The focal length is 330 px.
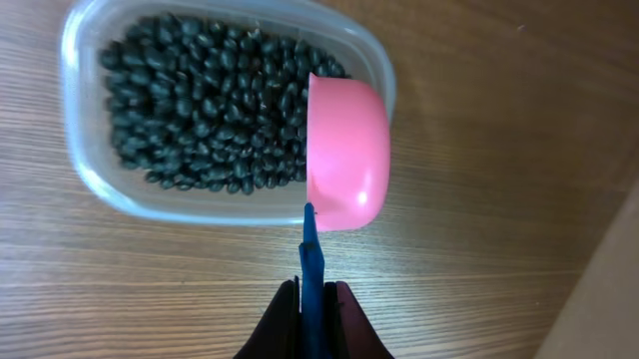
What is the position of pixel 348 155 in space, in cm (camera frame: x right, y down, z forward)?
(1.5, -1.1, 15.2)

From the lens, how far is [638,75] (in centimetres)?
33.1

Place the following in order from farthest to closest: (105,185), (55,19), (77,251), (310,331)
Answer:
(77,251), (55,19), (105,185), (310,331)

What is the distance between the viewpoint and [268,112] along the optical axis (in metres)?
0.19

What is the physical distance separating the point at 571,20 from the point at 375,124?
0.26 meters

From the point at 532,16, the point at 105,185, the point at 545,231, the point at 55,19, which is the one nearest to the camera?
the point at 105,185

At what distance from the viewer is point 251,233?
27.3 centimetres

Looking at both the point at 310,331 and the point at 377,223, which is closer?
the point at 310,331

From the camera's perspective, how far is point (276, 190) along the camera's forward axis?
20.9cm

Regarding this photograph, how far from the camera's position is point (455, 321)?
40.1cm

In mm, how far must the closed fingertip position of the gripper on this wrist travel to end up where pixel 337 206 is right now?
67

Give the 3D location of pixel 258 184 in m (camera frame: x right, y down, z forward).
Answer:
(-0.035, 0.004, 0.197)

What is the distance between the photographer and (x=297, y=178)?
8.39 inches

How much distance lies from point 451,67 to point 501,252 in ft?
0.77

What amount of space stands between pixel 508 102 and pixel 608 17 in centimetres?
11.6

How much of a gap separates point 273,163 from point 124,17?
0.332 feet

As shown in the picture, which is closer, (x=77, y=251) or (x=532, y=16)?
(x=77, y=251)

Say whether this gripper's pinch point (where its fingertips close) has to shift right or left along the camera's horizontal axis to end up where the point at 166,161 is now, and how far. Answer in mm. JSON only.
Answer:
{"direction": "left", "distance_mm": 79}

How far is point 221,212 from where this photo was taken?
0.596ft

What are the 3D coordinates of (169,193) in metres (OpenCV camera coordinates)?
(-0.081, 0.008, 0.179)

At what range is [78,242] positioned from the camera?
0.772ft

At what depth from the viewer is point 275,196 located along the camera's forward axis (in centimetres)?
20.5

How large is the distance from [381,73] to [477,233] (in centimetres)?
25.4

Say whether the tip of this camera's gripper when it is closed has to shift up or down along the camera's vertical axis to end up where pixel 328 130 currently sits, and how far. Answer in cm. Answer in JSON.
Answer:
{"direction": "up", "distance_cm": 5.7}

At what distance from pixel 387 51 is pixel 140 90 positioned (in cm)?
17.5

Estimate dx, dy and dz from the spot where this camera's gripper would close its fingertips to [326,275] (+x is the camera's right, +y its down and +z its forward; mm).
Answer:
(10, 59, 219)
